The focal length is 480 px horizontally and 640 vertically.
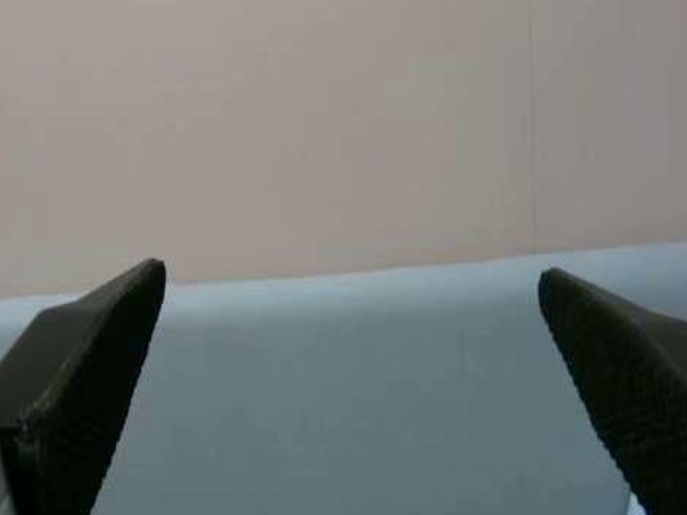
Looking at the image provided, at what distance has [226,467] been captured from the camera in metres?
0.458

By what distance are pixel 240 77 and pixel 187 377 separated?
255 millimetres

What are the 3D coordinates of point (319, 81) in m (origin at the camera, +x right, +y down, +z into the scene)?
(-0.027, -0.141, 0.516)

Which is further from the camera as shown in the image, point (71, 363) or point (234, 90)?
point (234, 90)

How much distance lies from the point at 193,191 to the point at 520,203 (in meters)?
0.361

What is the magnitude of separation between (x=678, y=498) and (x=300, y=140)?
0.470 meters

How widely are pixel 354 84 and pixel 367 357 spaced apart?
22.2 centimetres

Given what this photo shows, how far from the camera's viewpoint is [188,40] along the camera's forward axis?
53.6 centimetres

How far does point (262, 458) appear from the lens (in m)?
0.455

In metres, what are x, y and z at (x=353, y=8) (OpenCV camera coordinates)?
(0.009, -0.194, 0.503)

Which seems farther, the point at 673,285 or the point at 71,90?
the point at 71,90

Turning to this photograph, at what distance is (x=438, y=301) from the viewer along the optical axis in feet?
1.339

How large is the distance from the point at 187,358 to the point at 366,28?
0.310 metres

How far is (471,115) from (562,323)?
398 millimetres

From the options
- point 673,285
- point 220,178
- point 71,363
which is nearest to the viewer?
point 71,363

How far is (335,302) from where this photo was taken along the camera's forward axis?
1.390 ft

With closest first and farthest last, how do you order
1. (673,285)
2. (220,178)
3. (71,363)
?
(71,363) → (673,285) → (220,178)

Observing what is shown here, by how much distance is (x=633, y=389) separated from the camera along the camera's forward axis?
9.6 centimetres

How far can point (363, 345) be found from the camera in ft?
1.372

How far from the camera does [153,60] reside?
545 mm

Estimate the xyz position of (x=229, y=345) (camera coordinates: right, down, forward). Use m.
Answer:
(-0.107, 0.062, 0.437)

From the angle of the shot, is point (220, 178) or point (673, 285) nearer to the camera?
point (673, 285)

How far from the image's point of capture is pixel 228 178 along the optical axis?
1.787 feet
